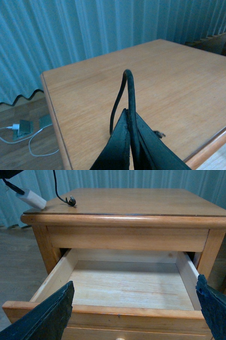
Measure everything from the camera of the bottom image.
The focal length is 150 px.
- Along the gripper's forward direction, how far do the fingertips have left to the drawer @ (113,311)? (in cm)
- The drawer @ (113,311) is 7.7 centimetres ahead.
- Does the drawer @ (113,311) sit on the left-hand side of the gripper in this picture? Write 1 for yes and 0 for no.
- 1
